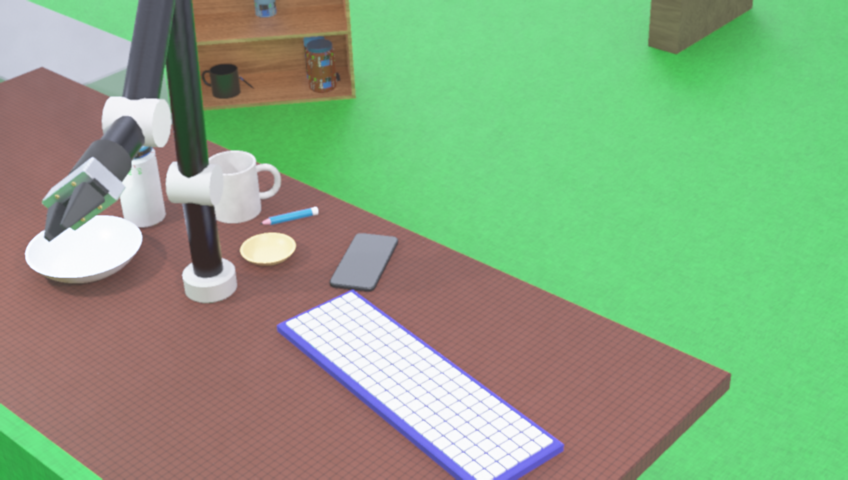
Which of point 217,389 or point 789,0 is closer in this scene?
point 217,389

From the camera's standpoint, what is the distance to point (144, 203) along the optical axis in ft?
6.344

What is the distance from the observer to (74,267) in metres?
1.865

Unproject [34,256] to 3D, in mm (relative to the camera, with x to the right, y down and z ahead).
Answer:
(-585, 25, 1852)

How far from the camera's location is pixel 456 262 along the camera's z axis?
6.068ft

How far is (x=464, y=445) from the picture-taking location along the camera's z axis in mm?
1482

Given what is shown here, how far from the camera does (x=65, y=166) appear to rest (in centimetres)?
214.5

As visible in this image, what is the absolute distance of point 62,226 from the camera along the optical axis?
1.308 meters

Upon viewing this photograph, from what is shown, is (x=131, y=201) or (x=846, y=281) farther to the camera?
(x=846, y=281)

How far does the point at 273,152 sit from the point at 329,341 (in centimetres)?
200.0

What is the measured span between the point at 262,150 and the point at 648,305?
1300mm

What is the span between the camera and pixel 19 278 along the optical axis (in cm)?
185.2

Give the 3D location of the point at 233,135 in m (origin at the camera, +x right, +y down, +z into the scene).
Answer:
(-0.572, -0.314, 3.705)

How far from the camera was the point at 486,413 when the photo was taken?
1.530 metres

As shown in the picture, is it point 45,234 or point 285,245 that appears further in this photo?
point 285,245

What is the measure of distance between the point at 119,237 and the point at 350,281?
385 mm

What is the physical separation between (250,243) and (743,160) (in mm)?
1979
